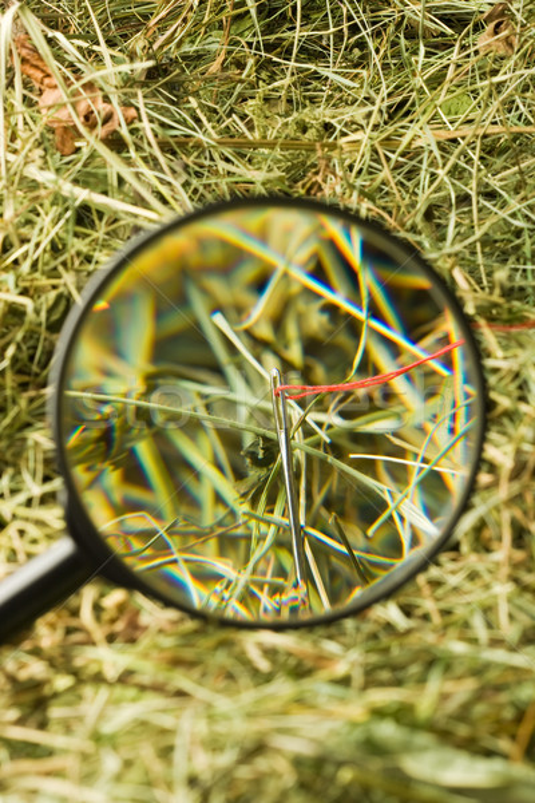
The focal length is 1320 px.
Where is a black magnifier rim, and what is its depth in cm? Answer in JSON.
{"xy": [122, 264], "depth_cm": 25.0}
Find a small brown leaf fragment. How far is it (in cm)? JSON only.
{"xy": [71, 103], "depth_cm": 34.3}
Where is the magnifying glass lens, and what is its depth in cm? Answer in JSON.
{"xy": [257, 438], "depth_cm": 31.2}
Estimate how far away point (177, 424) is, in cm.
30.3
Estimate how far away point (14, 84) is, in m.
0.358
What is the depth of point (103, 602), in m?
0.298
